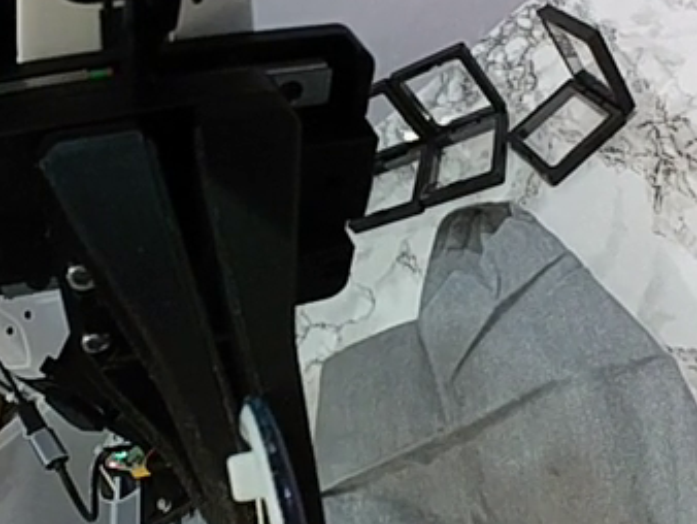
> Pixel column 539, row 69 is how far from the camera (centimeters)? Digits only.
54.6
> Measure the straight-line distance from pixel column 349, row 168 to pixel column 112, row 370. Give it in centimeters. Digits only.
7.1
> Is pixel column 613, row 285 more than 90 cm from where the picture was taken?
No.
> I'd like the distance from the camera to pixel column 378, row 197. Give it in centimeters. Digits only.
59.1
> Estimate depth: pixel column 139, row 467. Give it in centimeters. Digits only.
51.1
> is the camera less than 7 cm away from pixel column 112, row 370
No.
